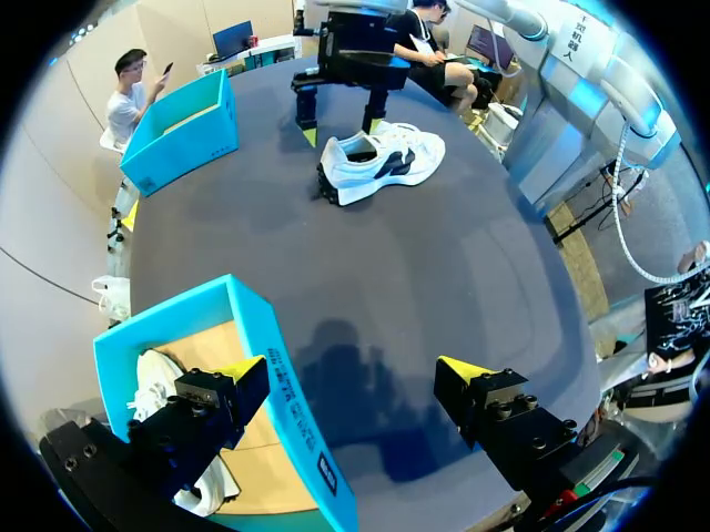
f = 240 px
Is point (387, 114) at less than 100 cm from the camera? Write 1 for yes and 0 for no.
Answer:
1
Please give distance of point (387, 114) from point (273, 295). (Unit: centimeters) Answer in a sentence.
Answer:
That's roughly 55.5 cm.
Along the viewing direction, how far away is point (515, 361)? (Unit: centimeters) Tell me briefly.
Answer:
Maybe 33.0 cm.
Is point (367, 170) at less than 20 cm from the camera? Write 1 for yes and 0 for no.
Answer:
0
